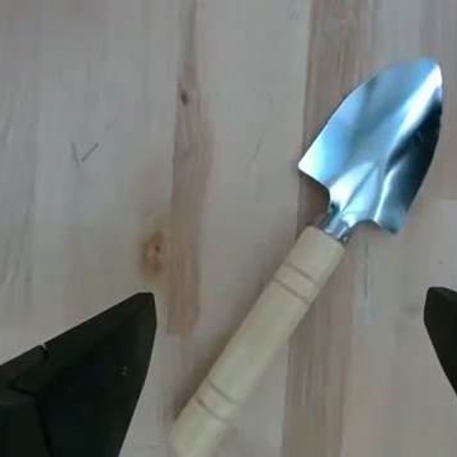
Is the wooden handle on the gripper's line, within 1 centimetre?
No.
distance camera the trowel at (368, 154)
About 15.1 centimetres.
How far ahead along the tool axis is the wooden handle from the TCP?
About 2.6 centimetres.
